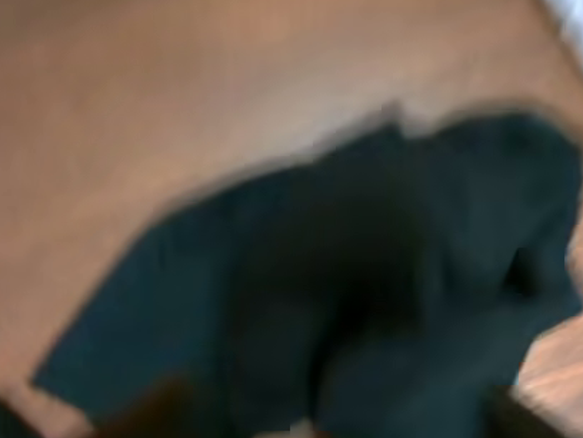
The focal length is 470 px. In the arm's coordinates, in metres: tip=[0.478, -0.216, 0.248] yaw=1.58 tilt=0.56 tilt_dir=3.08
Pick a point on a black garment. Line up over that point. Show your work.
Black garment: pixel (346, 292)
Spot straight below the gripper: (320, 312)
Offset right in the image ≈ 0.019 m
Offset up in the image ≈ 0.015 m
Image right, in the arm's axes = (cos(yaw), sin(yaw)) = (cos(1.58), sin(1.58)) = (-0.009, 1.000)
Image up, in the arm's axes = (-sin(yaw), cos(yaw)) = (-1.000, -0.009)
Move = offset right × image right + offset up × image up = 0.019 × (-0.009, 1.000) + 0.015 × (-1.000, -0.009) = (-0.015, 0.019) m
Target = tip + move = (0.478, -0.216) + (-0.015, 0.019) = (0.463, -0.197) m
Distance to move = √((-0.015)² + 0.019²) = 0.024 m
Lined up before moving (within 0.02 m)? 0.024 ≥ 0.02, so no
